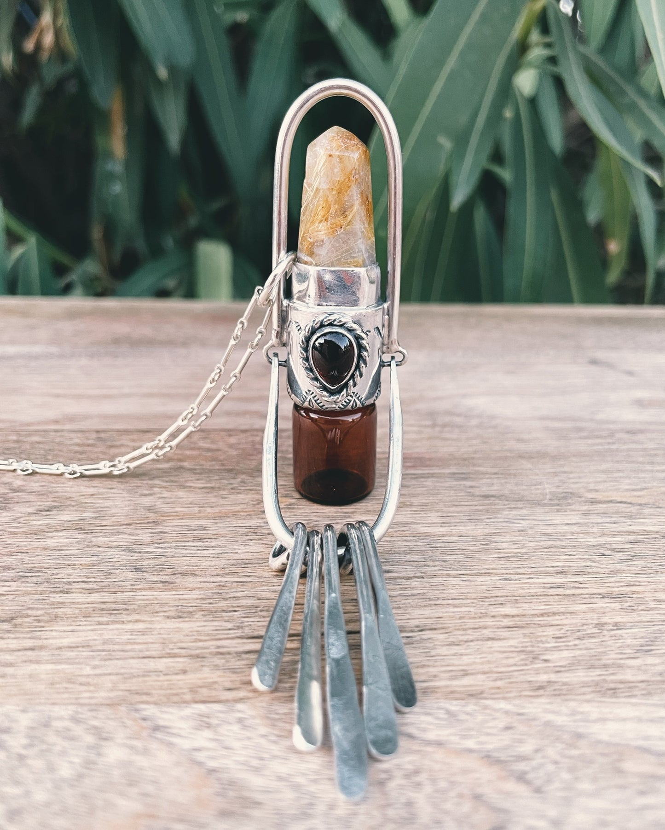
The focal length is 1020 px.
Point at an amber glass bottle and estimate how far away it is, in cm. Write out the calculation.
Pixel: (339, 293)
Edge pixels: (333, 502), (336, 127)
Apparent size = √((336 - 333)² + (502 - 127)²) = 375 px
Physical size ≈ 7.2 cm
Distance = focal length · physical size / apparent size = 1020 · 7.2 / 375 = 19.6 cm
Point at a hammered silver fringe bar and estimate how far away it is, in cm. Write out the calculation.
Pixel: (340, 684)
Edge pixels: (326, 527), (353, 796)
Apparent size = √((353 - 326)² + (796 - 527)²) = 270 px
Physical size ≈ 4.0 cm
Distance = focal length · physical size / apparent size = 1020 · 4.0 / 270 = 15.1 cm
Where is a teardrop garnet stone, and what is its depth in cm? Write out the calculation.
Pixel: (333, 356)
Edge pixels: (330, 326), (334, 391)
Apparent size = √((334 - 330)² + (391 - 326)²) = 65 px
Physical size ≈ 1.2 cm
Distance = focal length · physical size / apparent size = 1020 · 1.2 / 65 = 18.8 cm
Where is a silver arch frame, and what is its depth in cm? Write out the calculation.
Pixel: (392, 193)
Edge pixels: (327, 80), (387, 352)
Apparent size = √((387 - 327)² + (352 - 80)²) = 279 px
Physical size ≈ 5.5 cm
Distance = focal length · physical size / apparent size = 1020 · 5.5 / 279 = 20.1 cm
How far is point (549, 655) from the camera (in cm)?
17.0
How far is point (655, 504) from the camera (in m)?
0.22
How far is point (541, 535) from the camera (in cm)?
20.5
